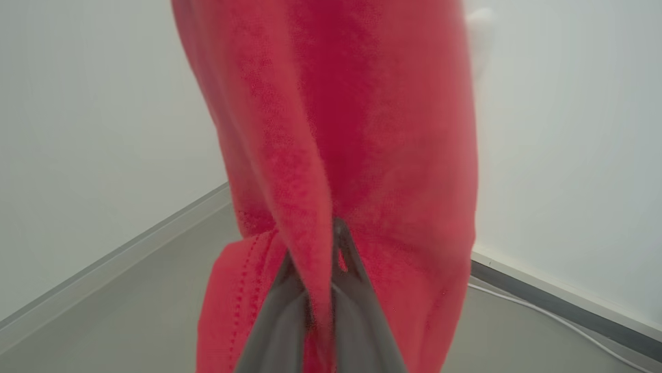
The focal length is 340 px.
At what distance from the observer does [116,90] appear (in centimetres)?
59.7

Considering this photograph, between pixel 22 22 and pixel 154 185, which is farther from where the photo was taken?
pixel 154 185

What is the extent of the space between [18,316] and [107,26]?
1.832 feet

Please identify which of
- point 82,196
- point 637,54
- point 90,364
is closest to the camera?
point 637,54

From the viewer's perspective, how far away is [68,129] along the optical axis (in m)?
0.554

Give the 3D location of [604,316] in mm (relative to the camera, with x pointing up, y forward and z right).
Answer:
(-192, 493, 402)

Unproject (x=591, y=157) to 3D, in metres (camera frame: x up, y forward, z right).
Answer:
(0.041, 0.478, 0.363)

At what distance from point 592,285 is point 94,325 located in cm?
87.3

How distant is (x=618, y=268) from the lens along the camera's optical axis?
0.490m

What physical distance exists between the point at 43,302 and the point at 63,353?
0.116 meters

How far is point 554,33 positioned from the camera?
0.444 m

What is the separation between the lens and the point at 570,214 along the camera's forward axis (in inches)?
20.15

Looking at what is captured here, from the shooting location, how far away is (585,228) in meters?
0.504

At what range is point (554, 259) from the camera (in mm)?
537

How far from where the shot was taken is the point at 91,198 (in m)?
0.625

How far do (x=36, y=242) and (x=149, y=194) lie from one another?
0.718 ft

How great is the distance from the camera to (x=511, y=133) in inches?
19.63

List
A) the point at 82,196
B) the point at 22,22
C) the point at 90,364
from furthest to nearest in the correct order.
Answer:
the point at 82,196 → the point at 90,364 → the point at 22,22

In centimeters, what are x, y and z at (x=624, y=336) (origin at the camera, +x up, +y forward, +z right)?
(-21.6, 47.9, 42.3)

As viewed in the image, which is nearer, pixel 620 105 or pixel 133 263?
pixel 620 105

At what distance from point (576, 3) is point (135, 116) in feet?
2.373

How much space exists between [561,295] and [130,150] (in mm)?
808

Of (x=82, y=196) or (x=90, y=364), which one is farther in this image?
(x=82, y=196)
